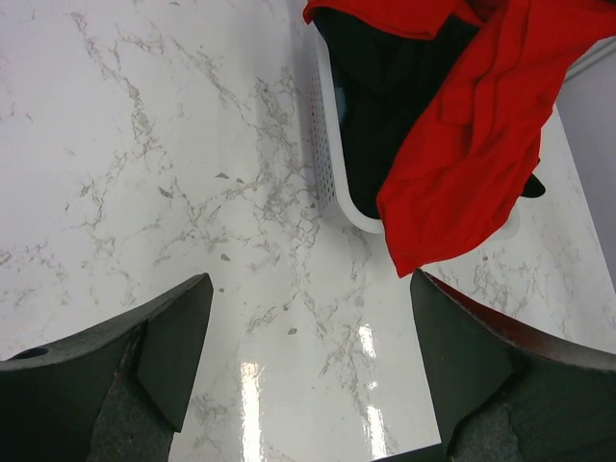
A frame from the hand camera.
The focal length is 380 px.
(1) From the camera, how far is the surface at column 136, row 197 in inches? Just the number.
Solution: 14.3
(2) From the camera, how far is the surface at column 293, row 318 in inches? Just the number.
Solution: 15.8
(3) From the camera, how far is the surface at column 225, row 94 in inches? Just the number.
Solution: 17.5
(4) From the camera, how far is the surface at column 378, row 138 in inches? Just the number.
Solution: 14.3
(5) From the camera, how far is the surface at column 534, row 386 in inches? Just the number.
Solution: 2.6
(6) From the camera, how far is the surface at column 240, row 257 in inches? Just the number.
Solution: 15.5
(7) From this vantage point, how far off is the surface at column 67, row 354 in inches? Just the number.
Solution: 2.8
